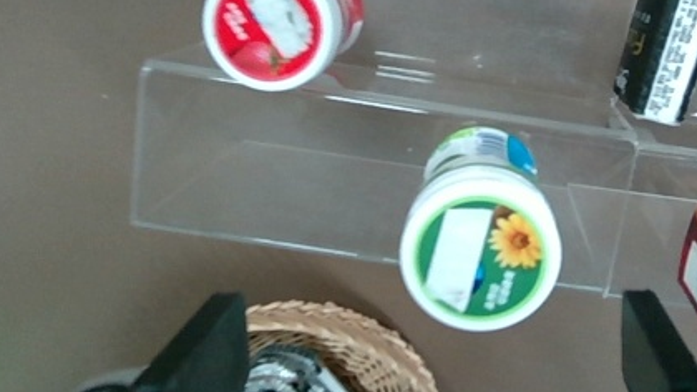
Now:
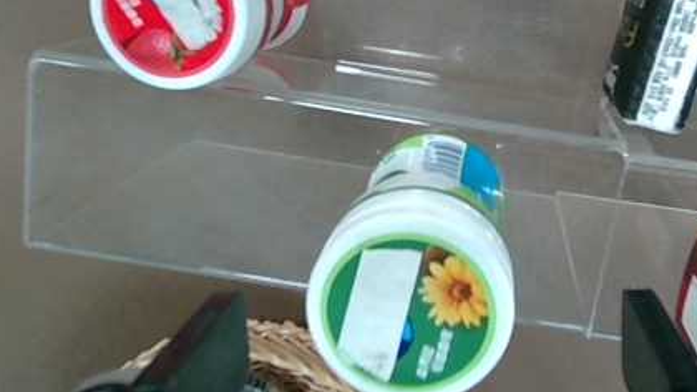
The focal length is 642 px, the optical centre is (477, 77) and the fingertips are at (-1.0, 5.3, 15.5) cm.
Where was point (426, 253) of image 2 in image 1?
[495, 211]
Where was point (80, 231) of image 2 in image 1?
[179, 212]
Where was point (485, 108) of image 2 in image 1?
[516, 106]
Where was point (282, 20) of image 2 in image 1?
[346, 33]
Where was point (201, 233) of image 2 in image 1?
[282, 212]
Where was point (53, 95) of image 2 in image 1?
[162, 97]
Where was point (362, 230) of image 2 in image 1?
[444, 194]
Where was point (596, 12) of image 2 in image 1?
[606, 25]
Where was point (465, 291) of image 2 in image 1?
[524, 240]
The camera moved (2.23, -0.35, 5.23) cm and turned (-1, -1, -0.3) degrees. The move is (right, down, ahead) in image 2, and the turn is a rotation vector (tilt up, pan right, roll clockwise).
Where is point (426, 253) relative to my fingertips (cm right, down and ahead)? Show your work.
In image 1: (495, 211)
Lens distortion: small
Corrected for the turn = (495, 211) rotated by (1, 1, 0.3) degrees = (505, 200)
Shift in x = 505 - 426 = 79 px
Pixels from centre = 505 - 477 = 28 px
Depth = (focal length * move right - pixels from centre * move ahead) / shift = (642 * 2.23 - 28 * 5.23) / 79 = (1431.66 - 146.44) / 79 = 1285.22 / 79 = 16.3 cm
Right of the camera = (x - centre x) * depth / focal length = (426 - 477) * 16.3 / 642 = -1.3 cm
Down from the camera = (y - centre y) * depth / focal length = (253 - 77) * 16.3 / 642 = 4.5 cm
From the fingertips = (right, down, depth) - fingertips = (-1.3, 4.5, 16.3) - (-1.0, 5.3, 15.5) = (-0.3, -0.8, 0.8) cm
If I closed now, would that point be between the fingertips? maybe
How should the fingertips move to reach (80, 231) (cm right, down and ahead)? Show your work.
In image 1: (179, 212)
Lens distortion: small
Corrected for the turn = (179, 212) rotated by (1, 1, 0.3) degrees = (193, 198)
Shift in x = 193 - 80 = 113 px
Pixels from centre = 193 - 477 = -284 px
Depth = (focal length * move right - pixels from centre * move ahead) / shift = (642 * 2.23 - (-284) * 5.23) / 113 = (1431.66 - (-1485.32)) / 113 = 2916.98 / 113 = 25.8 cm
Right of the camera ≈ -16.2 cm
Down from the camera ≈ 6.3 cm
From the fingertips = (right, down, depth) - fingertips = (-16.2, 6.3, 25.8) - (-1.0, 5.3, 15.5) = (-15.2, 1.0, 10.3) cm
If I closed now, would that point be between the fingertips? no
